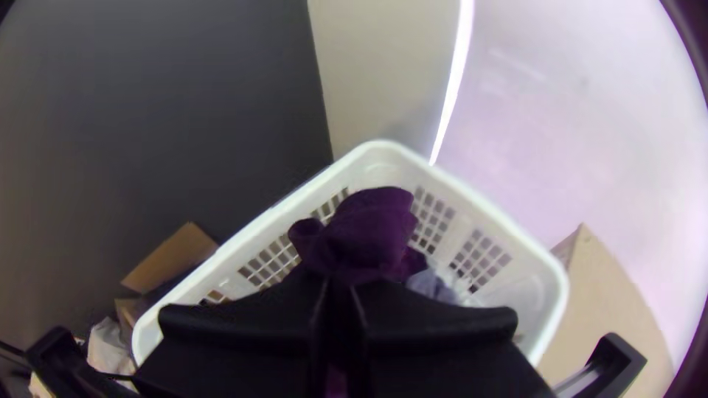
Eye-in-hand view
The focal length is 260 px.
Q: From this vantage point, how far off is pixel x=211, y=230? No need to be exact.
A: 108 cm from the camera.
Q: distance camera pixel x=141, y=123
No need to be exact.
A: 59 cm or so.
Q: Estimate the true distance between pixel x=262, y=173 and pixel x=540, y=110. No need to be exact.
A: Roughly 104 cm.
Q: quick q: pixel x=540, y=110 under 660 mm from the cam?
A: Yes
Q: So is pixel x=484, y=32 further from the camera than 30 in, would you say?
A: No
